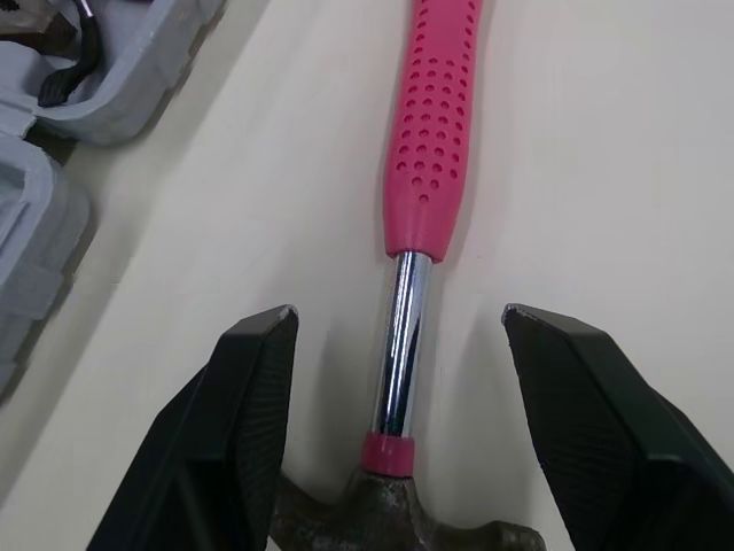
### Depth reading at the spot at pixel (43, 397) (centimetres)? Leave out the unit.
11.5

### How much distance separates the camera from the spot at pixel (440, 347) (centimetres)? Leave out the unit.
11.4

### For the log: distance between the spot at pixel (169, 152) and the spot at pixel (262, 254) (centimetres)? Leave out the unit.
4.3

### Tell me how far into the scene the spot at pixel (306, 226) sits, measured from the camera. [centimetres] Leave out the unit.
12.5

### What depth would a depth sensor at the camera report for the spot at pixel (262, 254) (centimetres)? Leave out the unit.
12.3

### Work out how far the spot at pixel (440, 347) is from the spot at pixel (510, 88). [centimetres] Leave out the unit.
8.0

